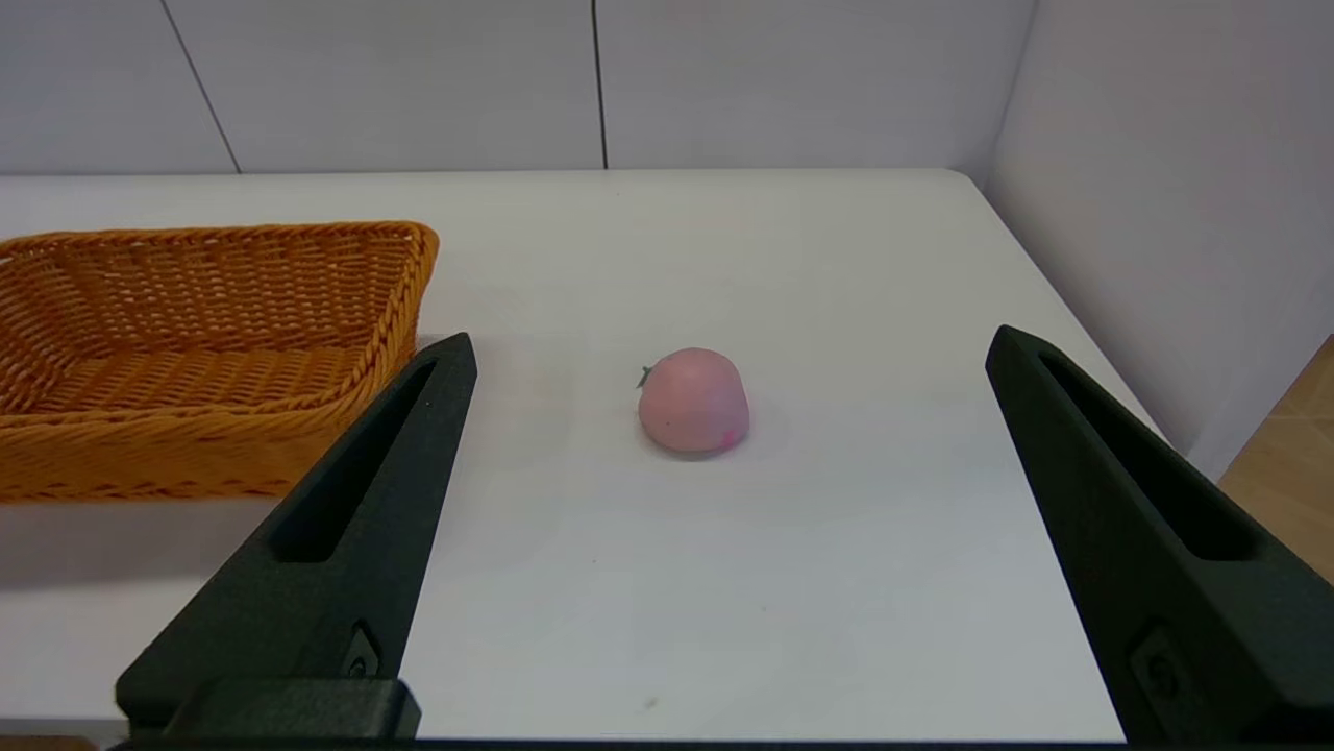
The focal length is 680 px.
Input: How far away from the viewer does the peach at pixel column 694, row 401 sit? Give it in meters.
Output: 0.345 m
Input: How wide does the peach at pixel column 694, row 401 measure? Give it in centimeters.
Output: 5.8 cm
